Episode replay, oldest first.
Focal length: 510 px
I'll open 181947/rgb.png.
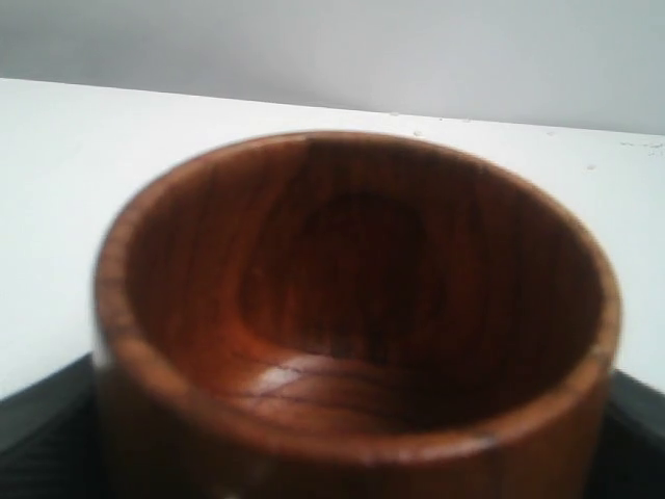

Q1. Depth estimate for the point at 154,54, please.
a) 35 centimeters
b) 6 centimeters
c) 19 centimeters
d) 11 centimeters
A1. a

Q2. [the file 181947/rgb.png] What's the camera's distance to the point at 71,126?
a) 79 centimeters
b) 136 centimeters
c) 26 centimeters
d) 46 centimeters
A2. c

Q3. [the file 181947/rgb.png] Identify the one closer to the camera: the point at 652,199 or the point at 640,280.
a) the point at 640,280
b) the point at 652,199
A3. a

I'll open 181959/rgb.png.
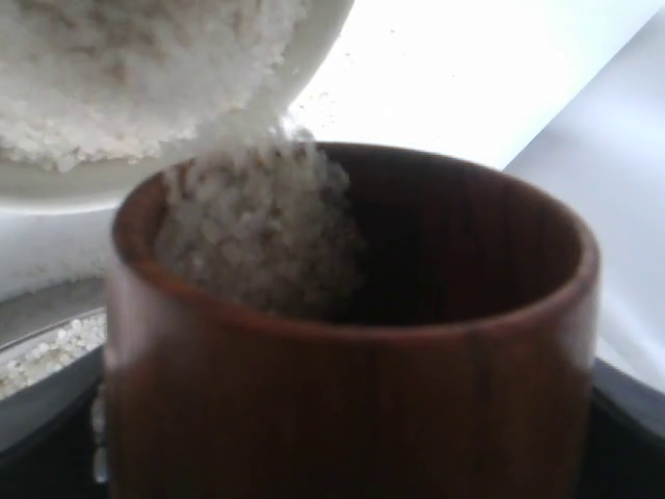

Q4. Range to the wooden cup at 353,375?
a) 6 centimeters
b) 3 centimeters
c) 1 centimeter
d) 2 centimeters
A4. a

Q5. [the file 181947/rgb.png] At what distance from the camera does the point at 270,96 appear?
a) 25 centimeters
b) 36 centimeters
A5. b

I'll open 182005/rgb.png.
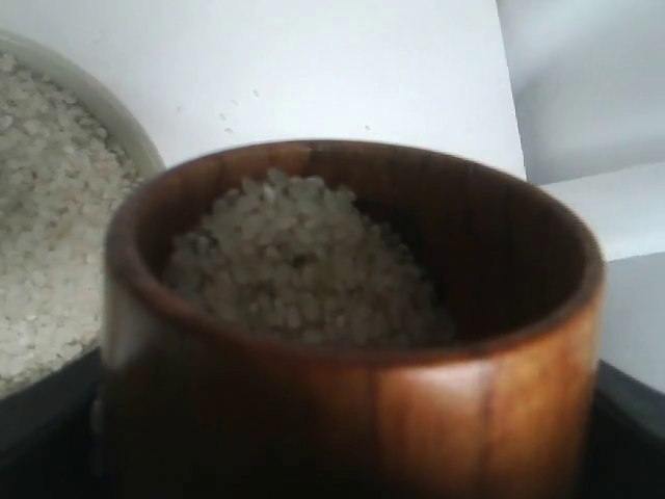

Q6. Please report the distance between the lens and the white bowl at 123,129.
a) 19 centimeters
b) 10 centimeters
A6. a

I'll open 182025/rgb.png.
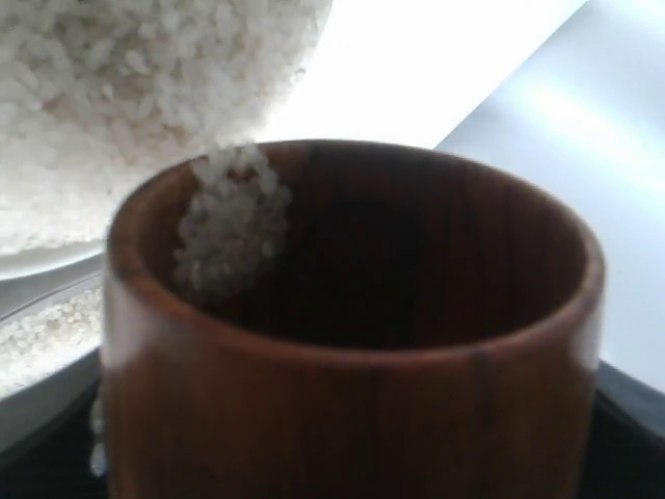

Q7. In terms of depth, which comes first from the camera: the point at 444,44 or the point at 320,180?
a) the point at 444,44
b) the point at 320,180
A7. b

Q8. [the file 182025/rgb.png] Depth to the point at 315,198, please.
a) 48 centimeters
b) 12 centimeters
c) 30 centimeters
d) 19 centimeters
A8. b

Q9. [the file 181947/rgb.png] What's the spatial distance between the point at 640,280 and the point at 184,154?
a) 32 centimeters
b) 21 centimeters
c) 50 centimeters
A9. b

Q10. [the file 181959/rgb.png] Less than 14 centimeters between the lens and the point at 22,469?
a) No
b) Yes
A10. b

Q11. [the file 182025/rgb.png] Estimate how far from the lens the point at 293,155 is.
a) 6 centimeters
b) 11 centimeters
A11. b

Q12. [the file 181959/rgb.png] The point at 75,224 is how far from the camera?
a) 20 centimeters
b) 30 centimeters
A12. a

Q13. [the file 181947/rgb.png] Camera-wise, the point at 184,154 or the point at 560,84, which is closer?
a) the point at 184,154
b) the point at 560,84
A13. a

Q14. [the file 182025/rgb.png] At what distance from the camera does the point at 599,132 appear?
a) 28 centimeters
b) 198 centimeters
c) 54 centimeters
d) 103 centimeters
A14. c

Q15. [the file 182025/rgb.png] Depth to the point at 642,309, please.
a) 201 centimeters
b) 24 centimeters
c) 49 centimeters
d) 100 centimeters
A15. c

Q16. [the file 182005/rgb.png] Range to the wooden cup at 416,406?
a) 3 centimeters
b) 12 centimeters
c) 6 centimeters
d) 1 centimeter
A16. c

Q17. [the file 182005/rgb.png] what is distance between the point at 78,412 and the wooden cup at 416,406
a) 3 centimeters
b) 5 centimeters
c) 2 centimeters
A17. b

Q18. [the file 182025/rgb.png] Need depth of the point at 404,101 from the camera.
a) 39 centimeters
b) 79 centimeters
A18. a

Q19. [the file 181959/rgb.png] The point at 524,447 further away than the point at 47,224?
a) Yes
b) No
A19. b

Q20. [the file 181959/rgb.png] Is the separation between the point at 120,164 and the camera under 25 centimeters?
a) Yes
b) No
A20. a

